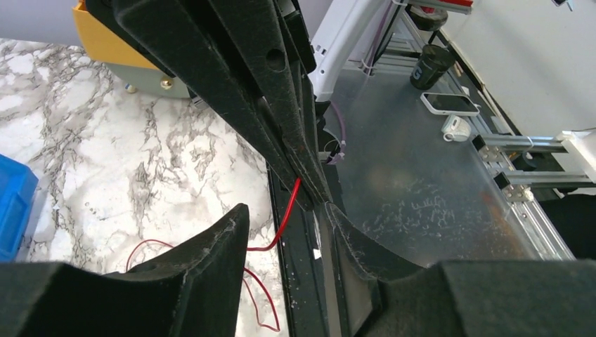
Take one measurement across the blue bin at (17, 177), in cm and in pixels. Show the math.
True size ≈ 10.6 cm
Opposite edges: (18, 163), (18, 248)
Apparent size = 248 - 163 = 85 px
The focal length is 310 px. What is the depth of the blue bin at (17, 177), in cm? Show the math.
Depth = focal length · true size / apparent size = 310 · 10.6 / 85 = 38.7 cm
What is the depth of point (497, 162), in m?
0.722
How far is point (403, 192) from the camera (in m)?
0.599
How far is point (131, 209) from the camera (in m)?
0.452
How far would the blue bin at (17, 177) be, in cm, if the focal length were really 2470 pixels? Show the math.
Depth = focal length · true size / apparent size = 2470 · 10.6 / 85 = 308.0 cm
